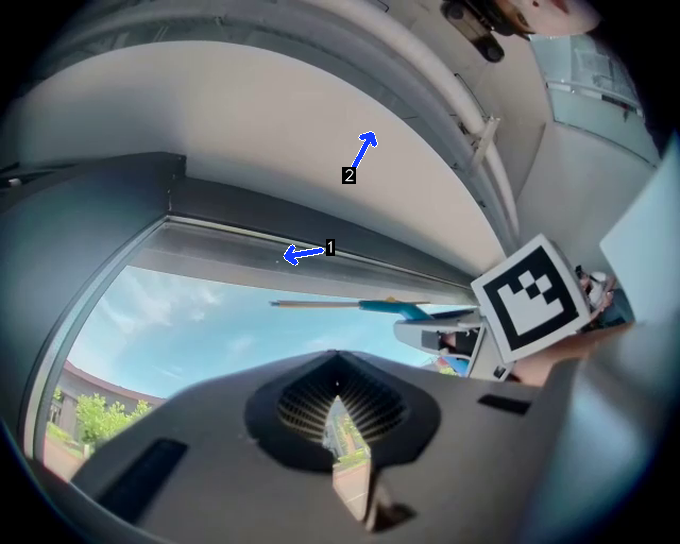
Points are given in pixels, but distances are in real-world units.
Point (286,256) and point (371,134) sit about 35.1 centimetres from each other.
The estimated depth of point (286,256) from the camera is 37.9 centimetres.
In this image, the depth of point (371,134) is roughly 29.2 centimetres.
